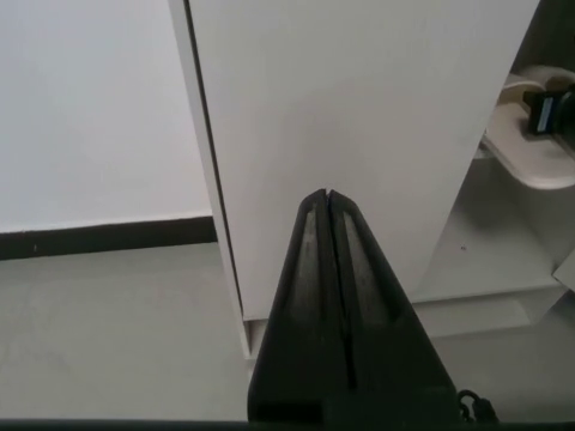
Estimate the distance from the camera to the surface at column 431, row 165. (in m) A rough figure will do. Around 0.31 m
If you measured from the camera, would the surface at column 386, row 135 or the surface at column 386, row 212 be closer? The surface at column 386, row 135
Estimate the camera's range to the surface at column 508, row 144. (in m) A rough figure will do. Around 0.36 m
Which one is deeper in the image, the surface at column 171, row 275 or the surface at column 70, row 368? The surface at column 171, row 275
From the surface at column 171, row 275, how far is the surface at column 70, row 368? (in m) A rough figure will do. Around 0.18 m
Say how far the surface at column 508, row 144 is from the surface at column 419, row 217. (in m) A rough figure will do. Around 0.11 m
